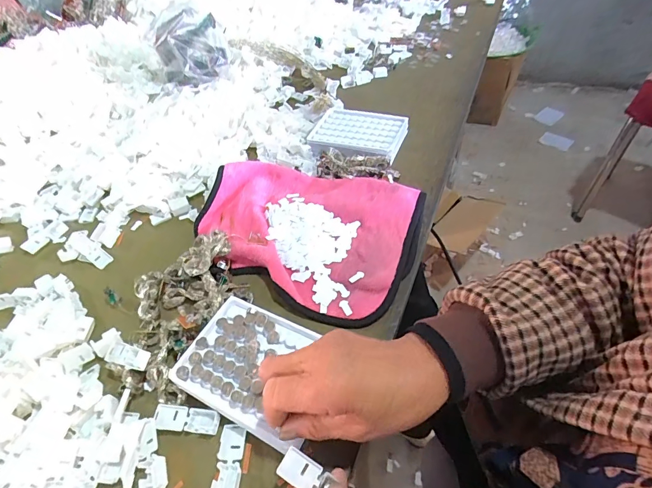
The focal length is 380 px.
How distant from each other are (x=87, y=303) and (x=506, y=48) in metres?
1.616

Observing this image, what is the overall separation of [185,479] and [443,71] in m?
0.758

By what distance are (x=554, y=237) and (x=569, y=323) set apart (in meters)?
1.224

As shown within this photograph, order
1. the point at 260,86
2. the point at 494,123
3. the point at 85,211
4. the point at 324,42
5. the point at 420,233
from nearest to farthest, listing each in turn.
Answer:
1. the point at 420,233
2. the point at 85,211
3. the point at 260,86
4. the point at 324,42
5. the point at 494,123

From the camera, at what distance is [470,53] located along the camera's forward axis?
2.350 ft

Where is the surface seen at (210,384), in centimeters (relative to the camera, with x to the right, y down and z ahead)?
(-9.9, 12.0, 32.6)

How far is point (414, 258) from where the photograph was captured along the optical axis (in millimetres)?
430

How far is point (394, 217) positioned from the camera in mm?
462

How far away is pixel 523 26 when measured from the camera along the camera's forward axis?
1.335 m

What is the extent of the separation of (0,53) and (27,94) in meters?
0.169

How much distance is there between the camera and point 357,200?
1.590 feet

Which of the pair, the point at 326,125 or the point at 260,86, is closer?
the point at 326,125

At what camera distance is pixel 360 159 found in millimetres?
512

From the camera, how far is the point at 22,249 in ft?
1.634

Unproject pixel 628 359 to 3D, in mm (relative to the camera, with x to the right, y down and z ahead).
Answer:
(200, 76, 251)

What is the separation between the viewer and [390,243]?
0.442 m

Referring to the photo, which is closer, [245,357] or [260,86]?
[245,357]

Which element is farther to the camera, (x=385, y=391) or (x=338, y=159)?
(x=338, y=159)

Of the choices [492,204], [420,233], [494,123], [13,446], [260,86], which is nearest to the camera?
[13,446]

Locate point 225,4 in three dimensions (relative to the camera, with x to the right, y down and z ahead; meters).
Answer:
(-0.243, -0.579, 0.920)

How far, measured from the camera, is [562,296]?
0.303 m

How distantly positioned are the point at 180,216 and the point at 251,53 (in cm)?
43.2

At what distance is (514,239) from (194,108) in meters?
1.123
